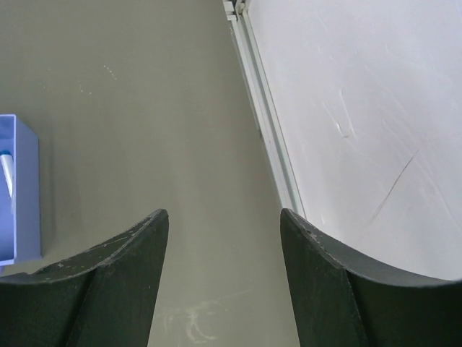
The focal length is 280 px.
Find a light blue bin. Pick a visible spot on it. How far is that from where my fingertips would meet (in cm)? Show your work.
Where the fingertips would meet: pixel (223, 214), depth ≈ 14.9 cm
Light blue bin: pixel (19, 211), depth ≈ 31.1 cm
Ahead = object depth - fingertip depth = 31.1 - 14.9 = 16.2 cm
Right of the fingertips ≈ -23.1 cm
Down from the fingertips ≈ 1.9 cm
Straight-line distance = √(ahead² + right² + down²) = √(16.2² + (-23.1)² + 1.9²) = 28.3 cm
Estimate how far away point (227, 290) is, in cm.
39.5
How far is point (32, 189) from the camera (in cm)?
35.2
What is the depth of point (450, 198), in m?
0.23
